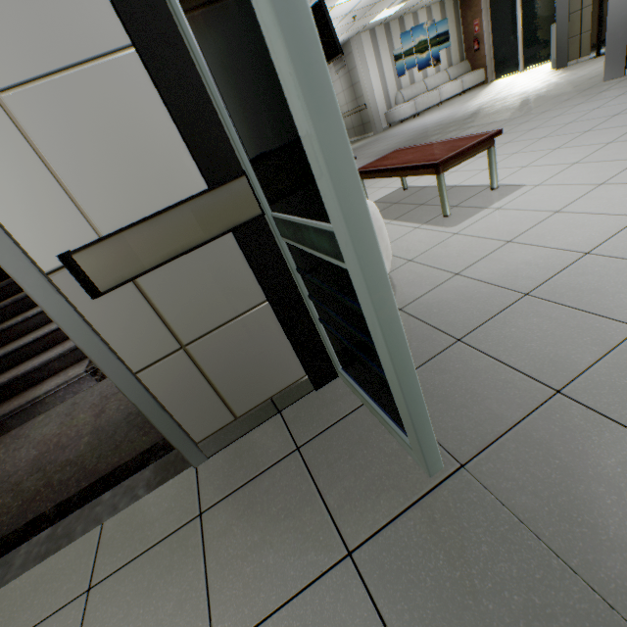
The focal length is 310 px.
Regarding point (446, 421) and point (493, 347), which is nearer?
point (446, 421)

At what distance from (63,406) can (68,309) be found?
7.44 ft

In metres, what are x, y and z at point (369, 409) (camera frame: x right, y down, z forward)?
(0.27, 0.46, 1.49)

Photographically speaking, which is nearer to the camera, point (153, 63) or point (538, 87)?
point (153, 63)

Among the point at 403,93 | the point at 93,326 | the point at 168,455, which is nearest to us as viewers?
the point at 93,326

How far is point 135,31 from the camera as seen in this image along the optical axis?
982 millimetres

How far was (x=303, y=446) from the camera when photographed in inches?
58.2

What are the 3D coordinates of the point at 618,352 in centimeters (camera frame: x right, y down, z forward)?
(125, 16, 128)

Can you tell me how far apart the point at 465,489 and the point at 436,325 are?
3.08 ft

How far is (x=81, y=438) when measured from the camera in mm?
2250

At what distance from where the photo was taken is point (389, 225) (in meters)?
3.49

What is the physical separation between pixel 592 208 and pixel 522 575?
2.47m

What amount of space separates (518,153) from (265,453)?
4524 millimetres

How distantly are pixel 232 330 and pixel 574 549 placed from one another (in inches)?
54.2

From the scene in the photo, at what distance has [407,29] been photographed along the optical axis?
39.5 feet

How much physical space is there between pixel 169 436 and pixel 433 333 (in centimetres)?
148

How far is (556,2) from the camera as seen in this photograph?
797 cm

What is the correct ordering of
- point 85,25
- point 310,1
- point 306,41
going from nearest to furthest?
point 306,41, point 85,25, point 310,1

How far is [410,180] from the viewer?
4746 millimetres

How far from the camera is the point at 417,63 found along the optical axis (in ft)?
41.4

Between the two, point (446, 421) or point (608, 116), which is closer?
point (446, 421)

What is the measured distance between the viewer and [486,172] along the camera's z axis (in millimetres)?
3740

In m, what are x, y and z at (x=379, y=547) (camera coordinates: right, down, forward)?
(0.22, 0.77, 1.03)
